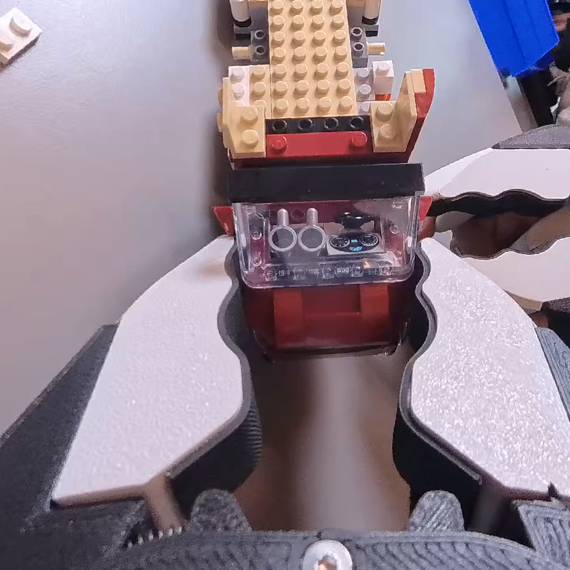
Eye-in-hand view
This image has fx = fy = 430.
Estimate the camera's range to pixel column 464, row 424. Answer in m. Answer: about 0.069 m
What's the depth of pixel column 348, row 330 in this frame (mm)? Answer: about 118 mm
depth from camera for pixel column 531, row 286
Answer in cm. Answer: about 16.9 cm
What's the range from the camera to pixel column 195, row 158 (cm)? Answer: about 16.7 cm
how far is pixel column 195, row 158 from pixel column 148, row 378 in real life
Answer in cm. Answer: about 10.6 cm
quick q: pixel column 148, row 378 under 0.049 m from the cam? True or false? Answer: false
